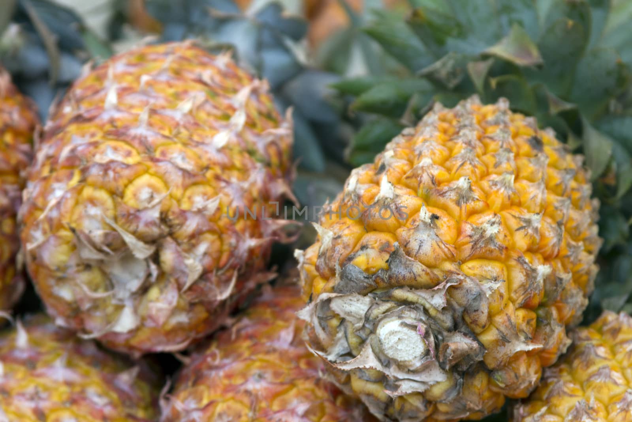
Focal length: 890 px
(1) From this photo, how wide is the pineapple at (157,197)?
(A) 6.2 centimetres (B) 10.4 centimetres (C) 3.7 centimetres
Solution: (B) 10.4 centimetres
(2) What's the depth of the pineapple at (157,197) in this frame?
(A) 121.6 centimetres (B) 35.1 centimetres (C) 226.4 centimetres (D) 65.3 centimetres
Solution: (B) 35.1 centimetres
